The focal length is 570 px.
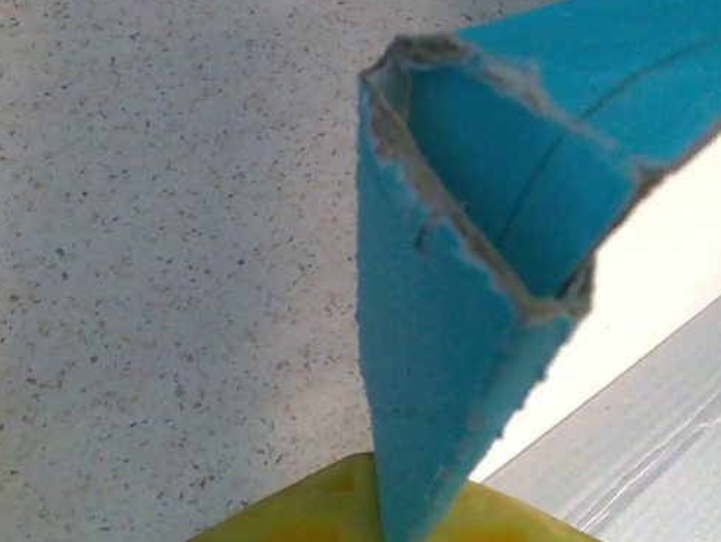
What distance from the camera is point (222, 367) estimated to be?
0.249m

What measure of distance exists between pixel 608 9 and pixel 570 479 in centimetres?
14.2

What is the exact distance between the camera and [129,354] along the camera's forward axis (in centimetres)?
24.9

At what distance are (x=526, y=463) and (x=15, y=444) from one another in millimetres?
201

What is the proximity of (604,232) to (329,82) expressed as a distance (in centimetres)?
27.7

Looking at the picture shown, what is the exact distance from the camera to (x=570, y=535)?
6.5cm

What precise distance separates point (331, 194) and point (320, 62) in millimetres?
77

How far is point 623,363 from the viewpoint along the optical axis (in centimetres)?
17.9

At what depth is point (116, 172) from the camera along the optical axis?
0.276 metres

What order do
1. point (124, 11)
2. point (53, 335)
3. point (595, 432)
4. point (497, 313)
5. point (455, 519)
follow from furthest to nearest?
point (124, 11), point (53, 335), point (595, 432), point (455, 519), point (497, 313)

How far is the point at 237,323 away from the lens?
25.6cm

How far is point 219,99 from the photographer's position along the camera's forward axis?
0.293 m

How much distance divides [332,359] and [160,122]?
14.4cm

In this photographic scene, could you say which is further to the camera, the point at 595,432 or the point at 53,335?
the point at 53,335

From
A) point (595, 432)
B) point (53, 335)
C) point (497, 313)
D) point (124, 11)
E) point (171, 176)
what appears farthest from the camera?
point (124, 11)

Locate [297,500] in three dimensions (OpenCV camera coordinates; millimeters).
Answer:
(-8, 30, 75)

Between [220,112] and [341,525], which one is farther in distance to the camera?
[220,112]

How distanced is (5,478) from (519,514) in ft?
0.763

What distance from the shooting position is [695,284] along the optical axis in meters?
0.183

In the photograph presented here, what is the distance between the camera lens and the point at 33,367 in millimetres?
244

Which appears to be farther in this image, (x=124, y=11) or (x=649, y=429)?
(x=124, y=11)

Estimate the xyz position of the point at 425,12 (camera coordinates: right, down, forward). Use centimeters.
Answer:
(3.6, -14.4, 32.0)

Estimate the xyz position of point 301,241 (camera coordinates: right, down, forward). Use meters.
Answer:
(-0.027, -0.014, 0.271)
